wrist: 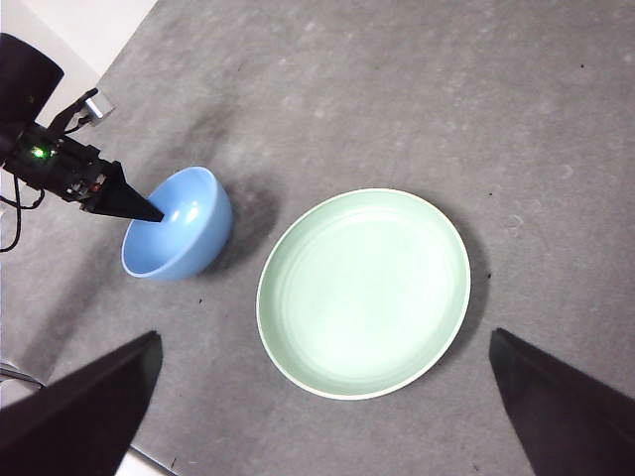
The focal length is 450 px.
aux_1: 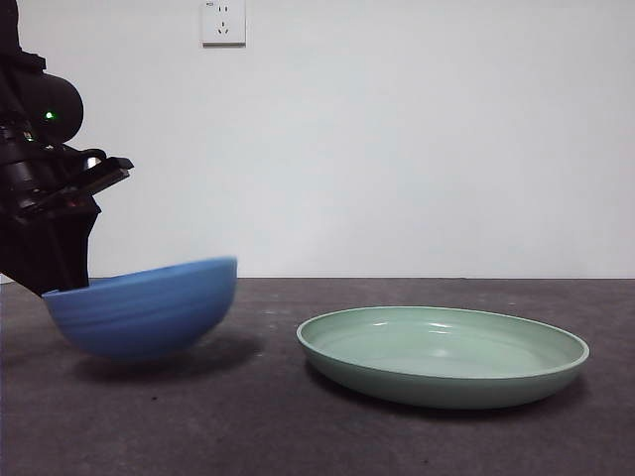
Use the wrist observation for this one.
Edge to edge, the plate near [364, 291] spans 19.2 cm.
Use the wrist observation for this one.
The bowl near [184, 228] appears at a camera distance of 52.6 cm.
